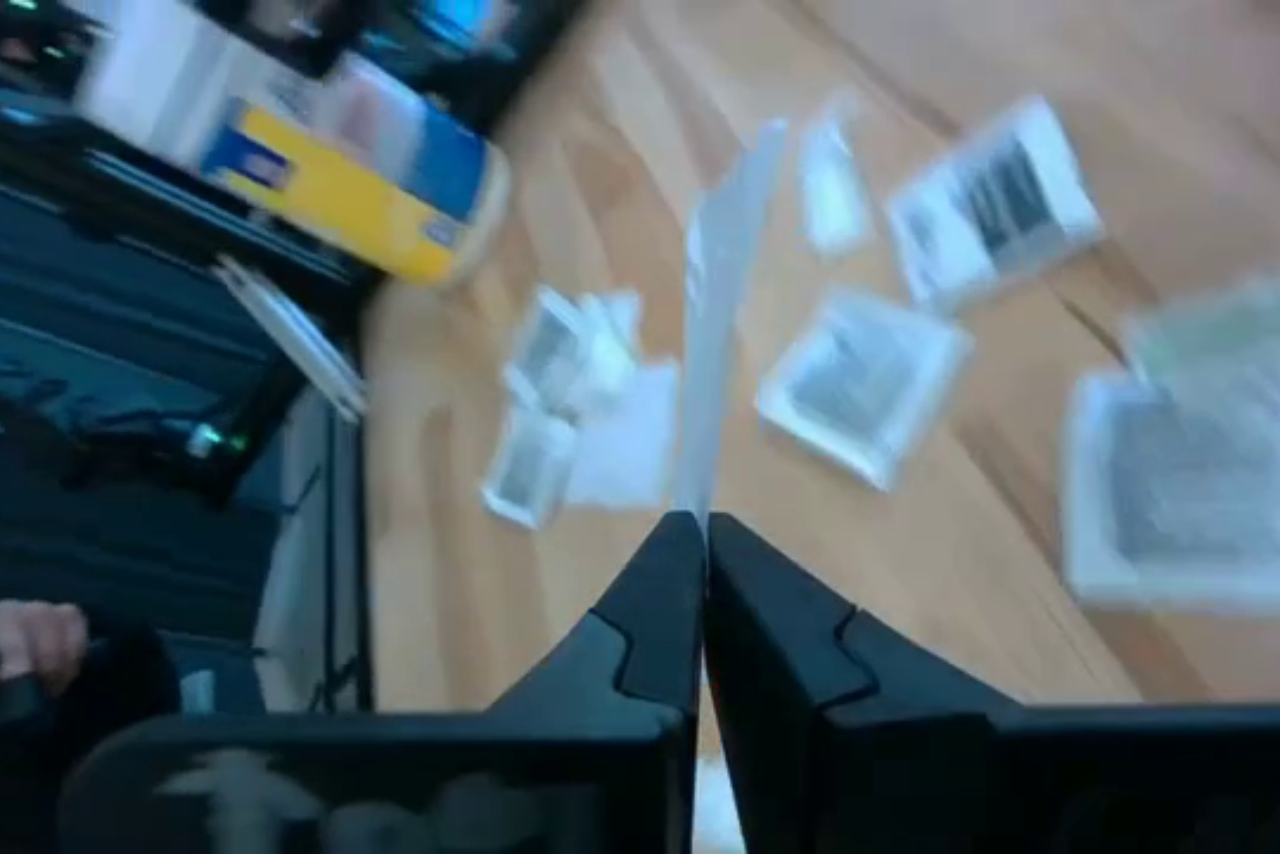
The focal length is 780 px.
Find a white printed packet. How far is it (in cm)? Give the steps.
Location: (1200, 513)
Edges: (1198, 377), (1208, 609)
Span in the image = sqrt((1208 - 1198)**2 + (609 - 377)**2) = 232 px
True span ~ 5.3 cm
Distance from the camera = focal length * true span / span in the image = 780 * 5.3 / 232 = 17.8 cm
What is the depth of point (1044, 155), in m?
0.225
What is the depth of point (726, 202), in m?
0.135
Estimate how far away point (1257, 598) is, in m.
0.157
